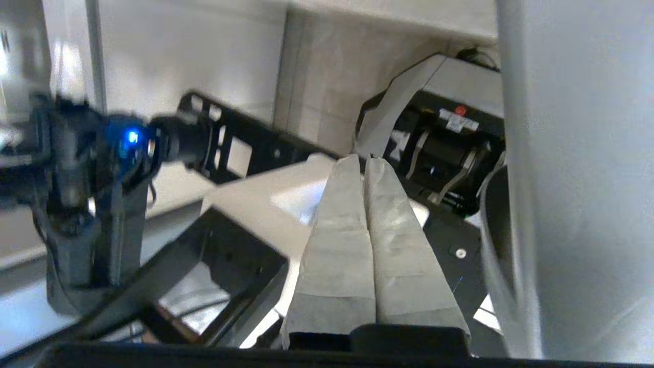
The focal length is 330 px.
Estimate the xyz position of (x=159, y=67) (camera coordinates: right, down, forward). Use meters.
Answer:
(-0.430, -0.301, 0.832)

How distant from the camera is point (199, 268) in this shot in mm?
268

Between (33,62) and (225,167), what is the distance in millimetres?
835

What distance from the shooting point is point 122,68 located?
75.5 centimetres

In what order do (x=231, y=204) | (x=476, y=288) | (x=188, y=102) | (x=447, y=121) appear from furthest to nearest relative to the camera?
1. (x=447, y=121)
2. (x=188, y=102)
3. (x=476, y=288)
4. (x=231, y=204)

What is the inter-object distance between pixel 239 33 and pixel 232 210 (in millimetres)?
916

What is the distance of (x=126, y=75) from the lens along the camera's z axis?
77.0 cm

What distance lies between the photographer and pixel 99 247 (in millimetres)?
471

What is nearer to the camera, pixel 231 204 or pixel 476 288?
pixel 231 204

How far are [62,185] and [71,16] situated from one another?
45.5 centimetres

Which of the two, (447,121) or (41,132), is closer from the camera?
(41,132)

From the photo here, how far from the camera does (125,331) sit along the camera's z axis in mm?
234

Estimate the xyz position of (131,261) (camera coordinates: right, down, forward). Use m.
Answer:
(-0.314, 0.122, 0.522)

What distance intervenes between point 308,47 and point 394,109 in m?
0.496

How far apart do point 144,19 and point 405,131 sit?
28.17 inches

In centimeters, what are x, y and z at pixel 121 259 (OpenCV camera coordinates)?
(-31.8, 11.5, 50.3)

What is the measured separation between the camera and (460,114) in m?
0.870

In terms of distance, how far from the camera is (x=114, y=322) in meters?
0.221

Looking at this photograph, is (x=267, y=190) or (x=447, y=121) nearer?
(x=267, y=190)

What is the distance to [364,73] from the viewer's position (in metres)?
1.148

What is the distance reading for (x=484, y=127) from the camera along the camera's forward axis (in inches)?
33.54

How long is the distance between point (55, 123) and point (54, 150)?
34 mm

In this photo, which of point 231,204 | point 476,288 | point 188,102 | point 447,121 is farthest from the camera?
point 447,121
